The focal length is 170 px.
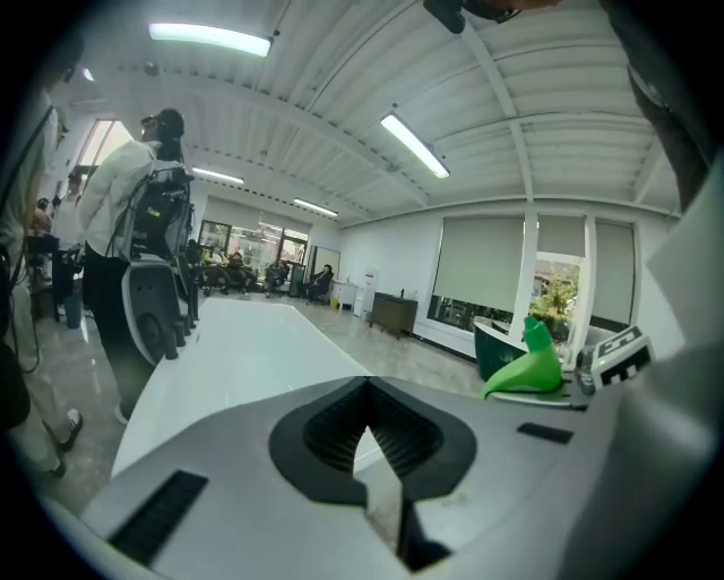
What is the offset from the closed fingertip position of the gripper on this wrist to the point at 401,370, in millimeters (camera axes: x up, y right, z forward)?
(-876, 426, 1744)

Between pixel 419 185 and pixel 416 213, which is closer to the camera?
pixel 419 185

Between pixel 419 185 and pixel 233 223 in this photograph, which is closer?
pixel 419 185

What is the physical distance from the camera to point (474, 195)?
2.39m

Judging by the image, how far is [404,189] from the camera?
8.947ft

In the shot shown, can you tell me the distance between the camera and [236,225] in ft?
12.56

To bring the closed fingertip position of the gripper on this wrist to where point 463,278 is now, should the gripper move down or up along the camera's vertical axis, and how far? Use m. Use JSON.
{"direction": "up", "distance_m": 0.286}

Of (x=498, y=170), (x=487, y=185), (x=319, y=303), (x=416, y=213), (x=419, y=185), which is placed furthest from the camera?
(x=319, y=303)

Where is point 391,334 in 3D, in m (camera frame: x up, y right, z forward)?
(-0.862, 0.558, 3.276)

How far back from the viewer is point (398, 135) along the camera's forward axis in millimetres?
1430

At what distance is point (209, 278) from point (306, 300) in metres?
2.52

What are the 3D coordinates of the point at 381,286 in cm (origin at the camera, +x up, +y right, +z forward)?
(11.9, 44.2, 411.4)

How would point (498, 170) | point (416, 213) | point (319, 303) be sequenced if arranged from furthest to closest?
point (319, 303), point (416, 213), point (498, 170)

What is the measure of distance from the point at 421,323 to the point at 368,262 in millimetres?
2187

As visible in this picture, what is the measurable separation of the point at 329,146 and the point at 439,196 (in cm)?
215.8

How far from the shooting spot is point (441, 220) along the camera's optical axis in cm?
309.3

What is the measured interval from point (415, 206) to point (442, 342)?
2.80 meters

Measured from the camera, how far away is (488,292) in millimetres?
2511

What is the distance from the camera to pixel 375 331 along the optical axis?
129.45 inches

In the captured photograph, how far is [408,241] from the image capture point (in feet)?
11.99

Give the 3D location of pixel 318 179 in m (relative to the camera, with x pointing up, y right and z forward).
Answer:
(2.400, -0.970, 3.241)

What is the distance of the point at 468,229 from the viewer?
2.78 metres

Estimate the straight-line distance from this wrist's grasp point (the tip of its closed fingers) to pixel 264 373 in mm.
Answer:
622

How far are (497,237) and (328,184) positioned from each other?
349.8 centimetres

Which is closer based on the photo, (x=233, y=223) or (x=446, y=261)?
(x=446, y=261)

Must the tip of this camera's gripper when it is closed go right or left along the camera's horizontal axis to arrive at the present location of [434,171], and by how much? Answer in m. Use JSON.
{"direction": "right", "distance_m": 0.927}

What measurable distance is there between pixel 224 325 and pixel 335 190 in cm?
383.2
